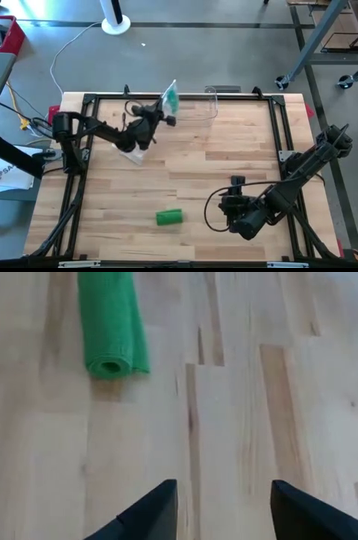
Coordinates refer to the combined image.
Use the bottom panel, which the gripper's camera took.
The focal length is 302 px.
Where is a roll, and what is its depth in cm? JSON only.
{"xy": [112, 328], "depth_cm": 25.5}
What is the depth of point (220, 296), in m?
0.344
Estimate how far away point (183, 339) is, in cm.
31.3
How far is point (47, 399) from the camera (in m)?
0.257
